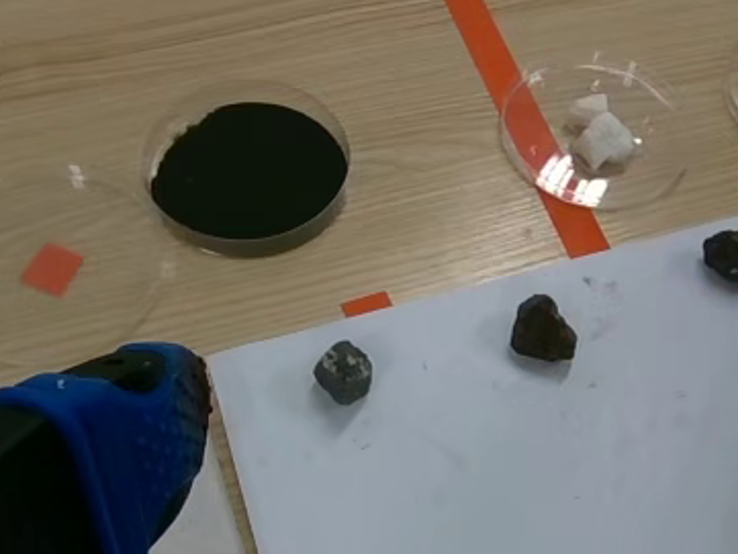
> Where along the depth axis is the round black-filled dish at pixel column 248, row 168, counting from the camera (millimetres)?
Approximately 352 mm.
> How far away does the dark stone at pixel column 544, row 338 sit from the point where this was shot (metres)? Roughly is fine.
Approximately 0.32 m.
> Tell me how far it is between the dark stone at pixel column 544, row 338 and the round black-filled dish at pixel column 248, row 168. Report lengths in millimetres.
Approximately 152 mm.
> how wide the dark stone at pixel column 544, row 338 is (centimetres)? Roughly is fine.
Approximately 2 cm.
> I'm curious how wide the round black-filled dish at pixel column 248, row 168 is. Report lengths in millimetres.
Approximately 87 mm.
